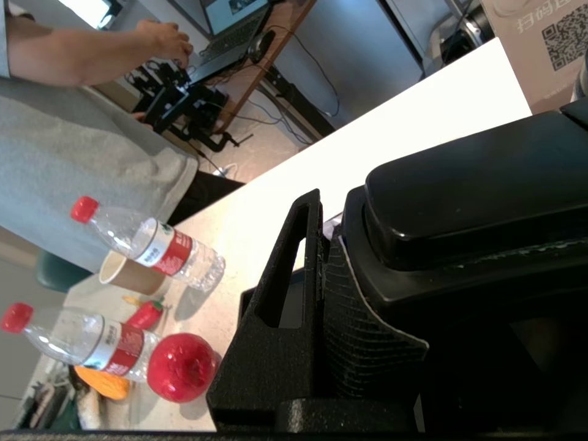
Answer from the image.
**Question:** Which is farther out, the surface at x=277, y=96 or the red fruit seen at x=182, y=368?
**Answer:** surface at x=277, y=96

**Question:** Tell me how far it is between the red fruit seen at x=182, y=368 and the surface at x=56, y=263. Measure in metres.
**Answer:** 1.18

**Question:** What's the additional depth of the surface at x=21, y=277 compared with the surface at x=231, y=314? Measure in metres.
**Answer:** 1.34

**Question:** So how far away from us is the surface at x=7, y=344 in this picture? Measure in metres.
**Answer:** 1.73

